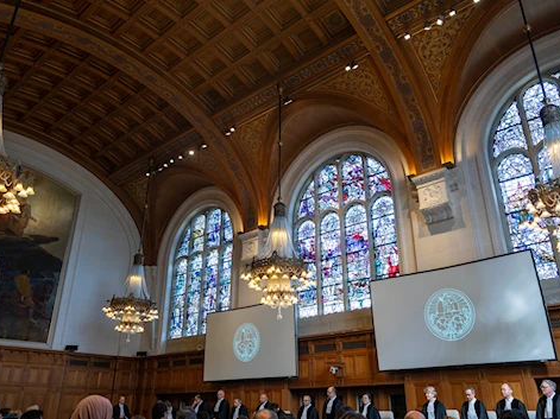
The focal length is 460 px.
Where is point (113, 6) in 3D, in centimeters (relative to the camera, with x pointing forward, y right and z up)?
(990, -358, 437)

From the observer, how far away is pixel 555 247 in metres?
8.29

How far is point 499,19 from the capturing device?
9.07 m

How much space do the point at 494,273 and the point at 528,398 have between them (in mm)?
2106

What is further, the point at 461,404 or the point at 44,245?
the point at 44,245

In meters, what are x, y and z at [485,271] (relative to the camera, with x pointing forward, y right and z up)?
(8.39, 3.78, -1.14)

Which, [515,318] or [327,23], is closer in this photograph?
[515,318]

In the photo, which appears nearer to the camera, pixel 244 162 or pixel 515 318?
pixel 515 318

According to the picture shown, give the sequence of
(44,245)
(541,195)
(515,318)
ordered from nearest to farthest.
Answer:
(541,195), (515,318), (44,245)

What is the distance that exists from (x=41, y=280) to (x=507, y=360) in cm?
1220

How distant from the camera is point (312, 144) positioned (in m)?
12.7

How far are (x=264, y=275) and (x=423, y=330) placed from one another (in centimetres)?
339

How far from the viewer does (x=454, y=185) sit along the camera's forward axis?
380 inches

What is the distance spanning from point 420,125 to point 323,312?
4928 millimetres

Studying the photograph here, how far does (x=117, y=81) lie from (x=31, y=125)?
3869 millimetres

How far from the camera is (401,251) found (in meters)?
10.1

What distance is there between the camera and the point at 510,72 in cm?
961

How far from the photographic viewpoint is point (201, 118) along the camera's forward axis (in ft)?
40.3

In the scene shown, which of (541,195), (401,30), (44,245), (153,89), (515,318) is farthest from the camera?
(44,245)

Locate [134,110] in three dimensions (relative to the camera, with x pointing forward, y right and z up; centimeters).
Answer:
(1322, -416, 283)

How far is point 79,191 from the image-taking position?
15023 millimetres

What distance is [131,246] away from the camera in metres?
16.0

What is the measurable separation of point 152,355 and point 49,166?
678 cm
